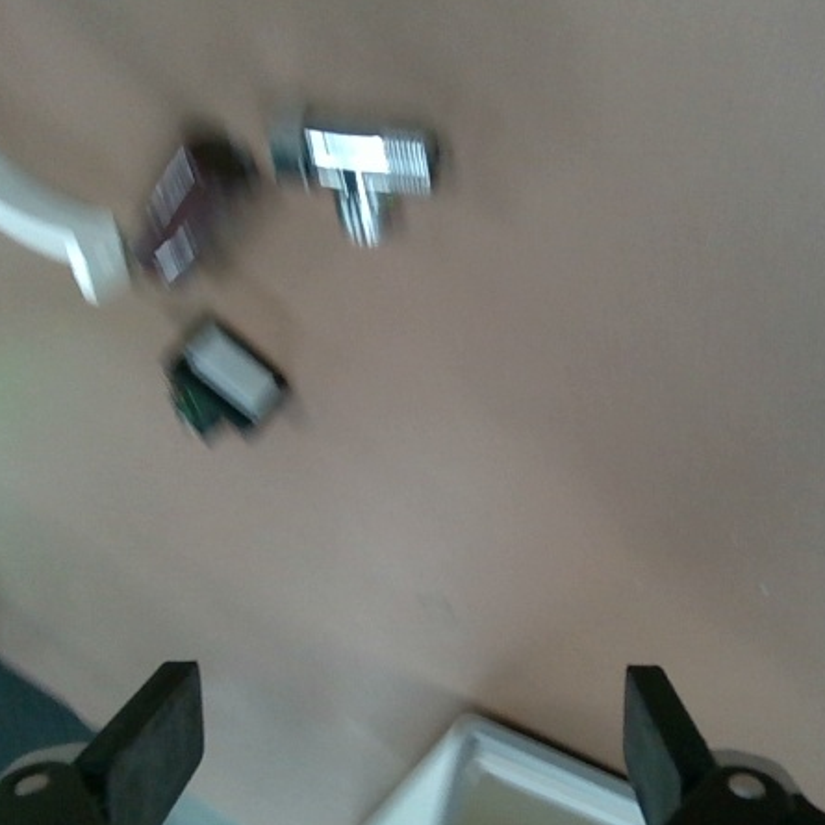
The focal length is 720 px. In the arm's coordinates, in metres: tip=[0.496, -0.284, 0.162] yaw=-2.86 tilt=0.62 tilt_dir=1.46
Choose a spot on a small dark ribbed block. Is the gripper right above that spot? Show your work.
Small dark ribbed block: pixel (184, 217)
Where the gripper would land: (540, 337)
Gap right in the image ≈ -0.135 m
Gap up in the image ≈ 0.049 m
Image right, in the arm's axes = (cos(yaw), sin(yaw)) = (cos(-2.86), sin(-2.86)) = (-0.961, -0.278)
Image up, in the arm's axes = (-sin(yaw), cos(yaw)) = (0.278, -0.961)
Move = gap right × image right + gap up × image up = -0.135 × (-0.961, -0.278) + 0.049 × (0.278, -0.961) = (0.143, -0.010) m
New position = tip + move = (0.496, -0.284) + (0.143, -0.010) = (0.639, -0.294) m
Distance to move = √(0.143² + (-0.010)²) = 0.143 m
Lined up (within 0.02 m)? 0.143 ≥ 0.02, so no
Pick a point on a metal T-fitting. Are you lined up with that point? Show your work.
Metal T-fitting: pixel (356, 164)
Where the gripper would land: (540, 337)
Gap right in the image ≈ -0.064 m
Gap up in the image ≈ 0.073 m
Image right, in the arm's axes = (cos(yaw), sin(yaw)) = (cos(-2.86), sin(-2.86)) = (-0.961, -0.278)
Image up, in the arm's axes = (-sin(yaw), cos(yaw)) = (0.278, -0.961)
Move = gap right × image right + gap up × image up = -0.064 × (-0.961, -0.278) + 0.073 × (0.278, -0.961) = (0.082, -0.052) m
New position = tip + move = (0.496, -0.284) + (0.082, -0.052) = (0.578, -0.336) m
Distance to move = √(0.082² + (-0.052)²) = 0.097 m
Lined up (within 0.02 m)? 0.097 ≥ 0.02, so no
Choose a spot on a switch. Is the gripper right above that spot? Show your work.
Switch: pixel (227, 377)
Where the gripper would land: (540, 337)
Gap right in the image ≈ -0.139 m
Gap up in the image ≈ -0.028 m
Image right, in the arm's axes = (cos(yaw), sin(yaw)) = (cos(-2.86), sin(-2.86)) = (-0.961, -0.278)
Image up, in the arm's axes = (-sin(yaw), cos(yaw)) = (0.278, -0.961)
Move = gap right × image right + gap up × image up = -0.139 × (-0.961, -0.278) + (-0.028) × (0.278, -0.961) = (0.126, 0.066) m
New position = tip + move = (0.496, -0.284) + (0.126, 0.066) = (0.622, -0.218) m
Distance to move = √(0.126² + 0.066²) = 0.142 m
Lined up (within 0.02 m)? 0.142 ≥ 0.02, so no
